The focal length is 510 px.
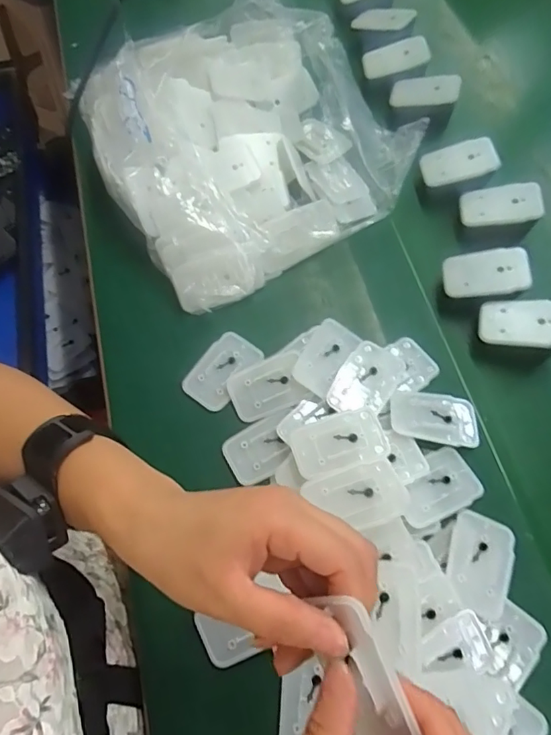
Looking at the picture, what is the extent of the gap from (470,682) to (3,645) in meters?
0.280

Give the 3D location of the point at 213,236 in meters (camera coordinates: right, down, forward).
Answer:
(-0.055, -0.116, 0.451)

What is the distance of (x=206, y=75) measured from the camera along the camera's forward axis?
1.667 feet

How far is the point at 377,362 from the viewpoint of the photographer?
17.01 inches

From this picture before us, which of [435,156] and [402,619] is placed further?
[435,156]

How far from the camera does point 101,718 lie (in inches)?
12.72

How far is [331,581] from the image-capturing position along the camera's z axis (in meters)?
0.223

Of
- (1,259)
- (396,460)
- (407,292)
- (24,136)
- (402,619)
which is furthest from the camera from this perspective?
(24,136)

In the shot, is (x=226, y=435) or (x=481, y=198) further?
(x=481, y=198)

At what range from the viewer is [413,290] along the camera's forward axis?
48.4cm

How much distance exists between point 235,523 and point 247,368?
0.725 feet

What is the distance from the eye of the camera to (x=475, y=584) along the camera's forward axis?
358 millimetres

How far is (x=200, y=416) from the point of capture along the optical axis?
1.398 ft

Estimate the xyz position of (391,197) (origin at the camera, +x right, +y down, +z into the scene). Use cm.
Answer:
(10.5, -15.4, 46.9)

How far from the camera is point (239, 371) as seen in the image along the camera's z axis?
1.425ft

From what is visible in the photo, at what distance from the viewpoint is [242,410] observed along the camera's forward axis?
42.3 centimetres

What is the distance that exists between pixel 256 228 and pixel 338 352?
0.443ft

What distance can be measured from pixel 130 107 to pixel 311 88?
0.674 ft

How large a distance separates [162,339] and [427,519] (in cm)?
27.3

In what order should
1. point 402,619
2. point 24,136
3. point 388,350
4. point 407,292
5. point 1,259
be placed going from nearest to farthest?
1. point 402,619
2. point 388,350
3. point 407,292
4. point 1,259
5. point 24,136

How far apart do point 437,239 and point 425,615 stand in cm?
33.6

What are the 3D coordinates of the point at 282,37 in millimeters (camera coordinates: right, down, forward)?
(6, -346, 539)

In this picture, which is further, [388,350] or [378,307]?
[378,307]
